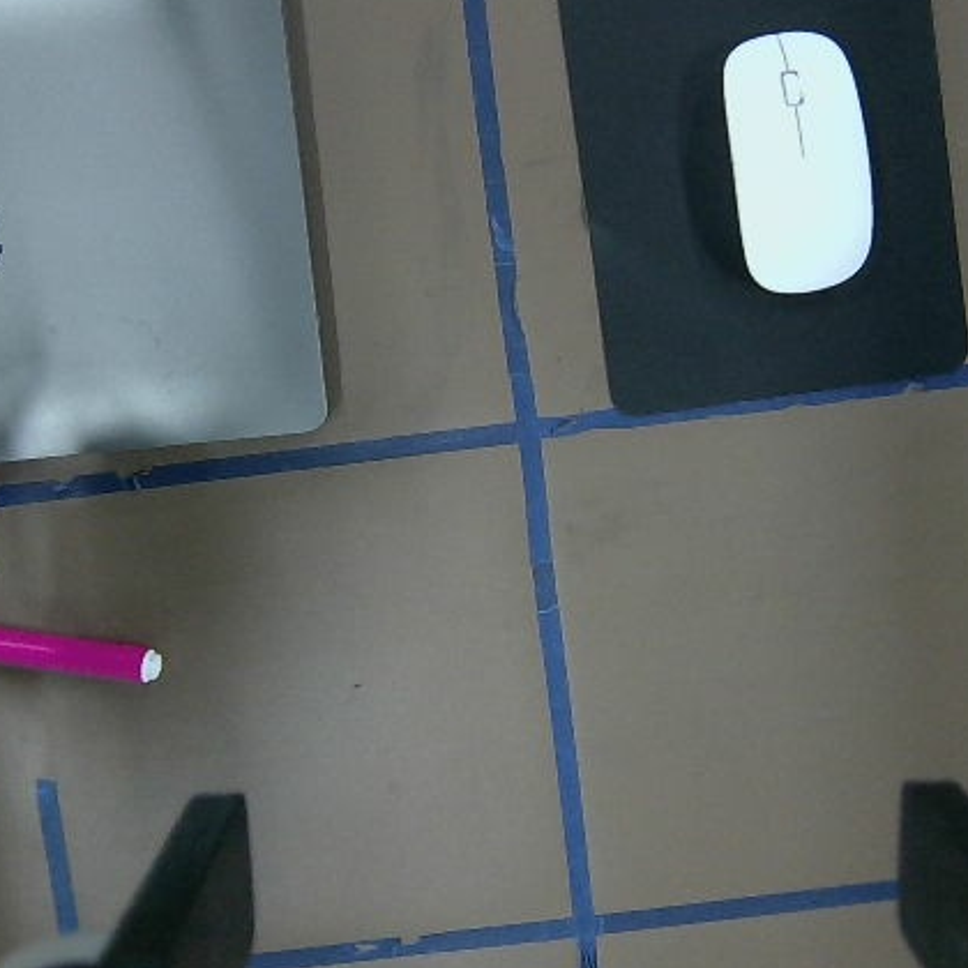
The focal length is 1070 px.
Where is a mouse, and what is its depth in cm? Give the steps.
Pixel: (793, 109)
Edge pixels: (785, 34), (815, 290)
Size in pixels = √((815 - 785)² + (290 - 34)²) = 258 px
Physical size ≈ 11.1 cm
Distance from the camera = focal length × physical size / size in pixels = 1070 × 11.1 / 258 = 46.0 cm
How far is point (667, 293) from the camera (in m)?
0.49
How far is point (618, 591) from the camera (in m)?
0.50
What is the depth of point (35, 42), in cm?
47.9
